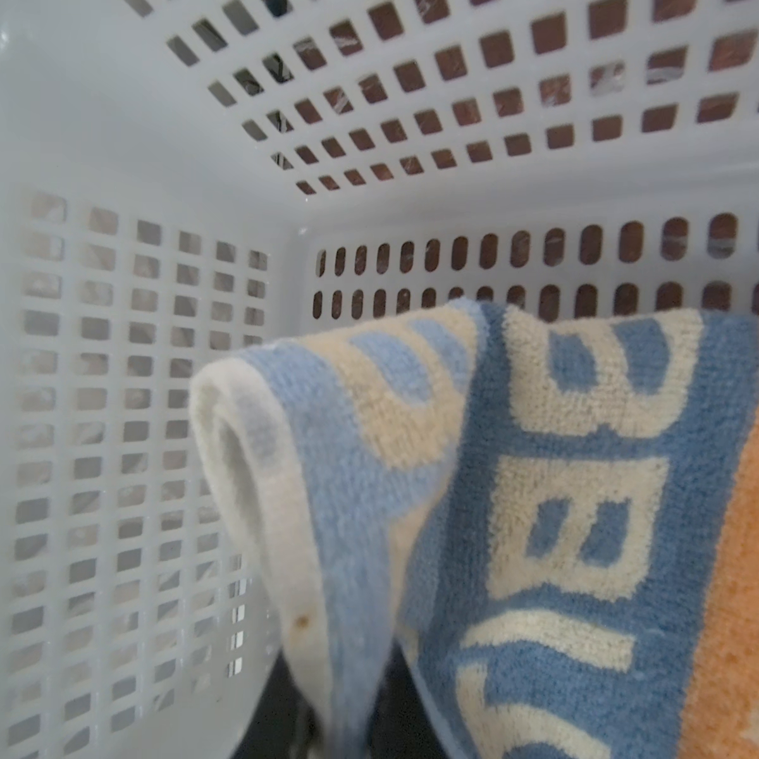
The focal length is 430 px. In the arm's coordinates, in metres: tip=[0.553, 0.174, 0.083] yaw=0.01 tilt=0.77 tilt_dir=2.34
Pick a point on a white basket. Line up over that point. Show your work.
White basket: pixel (181, 217)
Going straight down, the gripper lands at: (401, 575)
Offset right in the picture ≈ -0.072 m
Offset up in the picture ≈ 0.107 m
Picture right, in the arm's axes = (cos(yaw), sin(yaw)) = (cos(0.01), sin(0.01)) = (1.000, 0.010)
Picture up, in the arm's axes = (-sin(yaw), cos(yaw)) = (-0.010, 1.000)
Move = offset right × picture right + offset up × picture up = -0.072 × (1.000, 0.010) + 0.107 × (-0.010, 1.000) = (-0.073, 0.106) m
New position = tip + move = (0.553, 0.174) + (-0.073, 0.106) = (0.480, 0.280) m
Distance to move = √((-0.073)² + 0.106²) = 0.129 m
Lined up already (within 0.02 m)? 0.129 ≥ 0.02, so no
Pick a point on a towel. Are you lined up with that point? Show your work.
Towel: pixel (632, 517)
Going straight down, the gripper lands at: (401, 575)
Offset right in the picture ≈ 0.055 m
Offset up in the picture ≈ 0.021 m
Picture right, in the arm's axes = (cos(yaw), sin(yaw)) = (cos(0.01), sin(0.01)) = (1.000, 0.010)
Picture up, in the arm's axes = (-sin(yaw), cos(yaw)) = (-0.010, 1.000)
Move = offset right × picture right + offset up × picture up = 0.055 × (1.000, 0.010) + 0.021 × (-0.010, 1.000) = (0.055, 0.022) m
New position = tip + move = (0.553, 0.174) + (0.055, 0.022) = (0.608, 0.196) m
Distance to move = √(0.055² + 0.022²) = 0.059 m
Lined up (within 0.02 m)? 0.059 ≥ 0.02, so no
